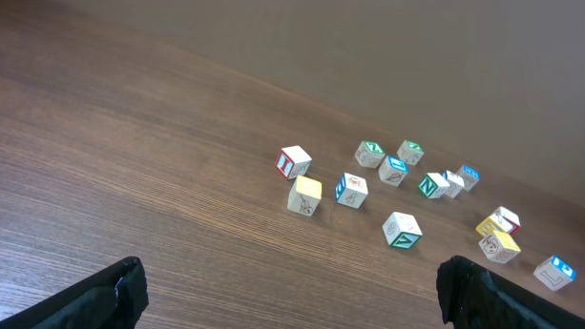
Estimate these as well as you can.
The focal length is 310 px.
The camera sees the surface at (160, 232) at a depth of 27cm.
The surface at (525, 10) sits 49cm from the camera.
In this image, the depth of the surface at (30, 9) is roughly 50cm.
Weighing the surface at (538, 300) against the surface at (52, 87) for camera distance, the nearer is the surface at (538, 300).
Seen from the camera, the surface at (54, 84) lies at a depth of 38cm.
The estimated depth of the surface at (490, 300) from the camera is 7cm.
